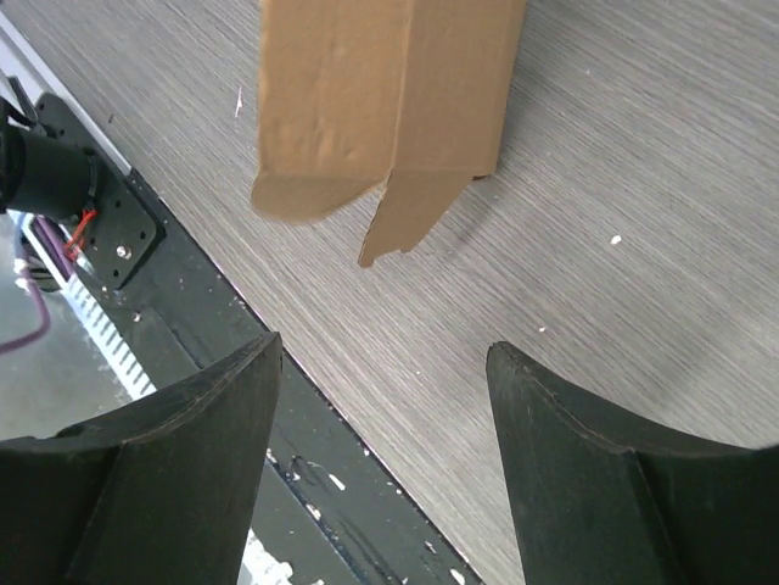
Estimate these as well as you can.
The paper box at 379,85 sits 3.6 inches from the gripper's fingertips.
